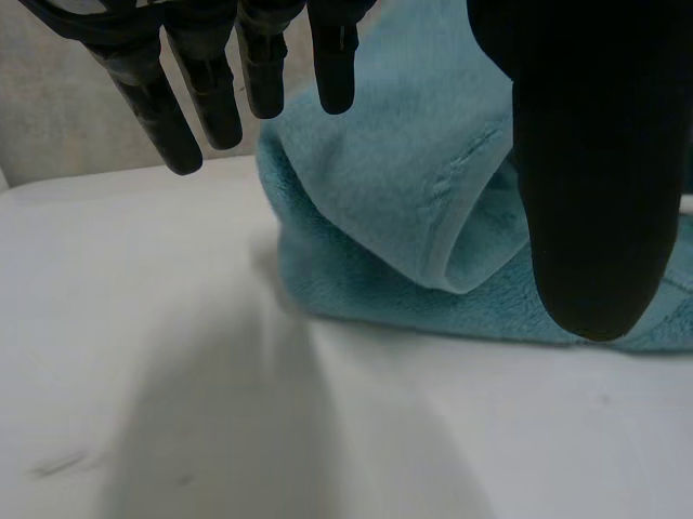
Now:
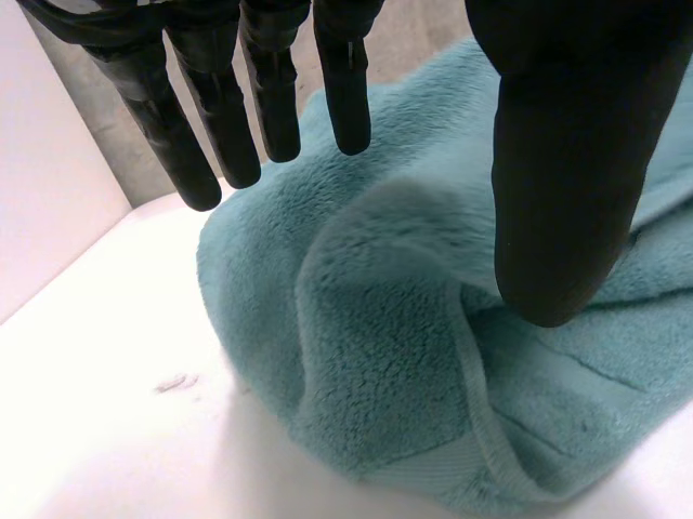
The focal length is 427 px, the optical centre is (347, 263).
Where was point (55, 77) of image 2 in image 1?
out of view
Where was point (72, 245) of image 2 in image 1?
out of view
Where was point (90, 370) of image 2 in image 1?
out of view
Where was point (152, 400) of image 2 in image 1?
[27, 489]
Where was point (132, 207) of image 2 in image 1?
[10, 186]
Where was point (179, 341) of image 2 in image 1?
[74, 390]
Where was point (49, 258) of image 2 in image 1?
out of view
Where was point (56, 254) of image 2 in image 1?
out of view
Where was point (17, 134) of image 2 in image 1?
out of view
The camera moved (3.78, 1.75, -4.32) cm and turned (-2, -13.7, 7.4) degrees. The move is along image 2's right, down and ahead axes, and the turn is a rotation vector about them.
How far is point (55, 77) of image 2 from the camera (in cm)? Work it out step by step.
Match in image 1: out of view, so can't triangulate
Estimated depth ≈ 64.7 cm
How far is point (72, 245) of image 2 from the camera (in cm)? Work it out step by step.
Match in image 1: out of view, so can't triangulate
Estimated depth ≈ 56.7 cm
